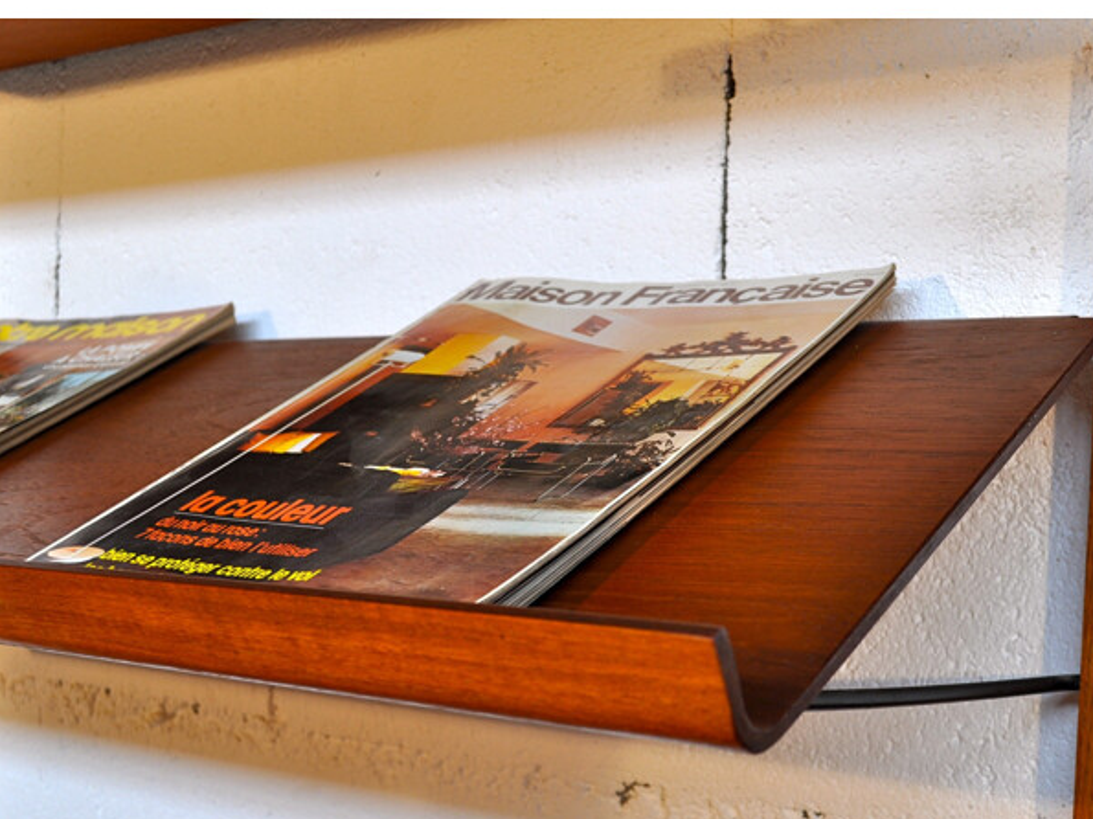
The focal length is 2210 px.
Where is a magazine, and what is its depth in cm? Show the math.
Pixel: (482, 436)
Edge pixels: (48, 560), (886, 289)
Size in the image = sqrt((886 - 48)**2 + (560 - 289)**2) = 881 px
Real size ~ 36.1 cm
Depth = focal length * real size / size in the image = 2210 * 36.1 / 881 = 90.6 cm
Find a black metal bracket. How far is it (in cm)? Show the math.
Pixel: (939, 693)
Edge pixels: (812, 702), (1079, 684)
Size in the image = sqrt((1079 - 812)**2 + (702 - 684)**2) = 268 px
Real size ~ 11.7 cm
Depth = focal length * real size / size in the image = 2210 * 11.7 / 268 = 96.5 cm
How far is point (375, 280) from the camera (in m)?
1.243
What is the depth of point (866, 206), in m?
1.055
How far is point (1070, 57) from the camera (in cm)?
99.2
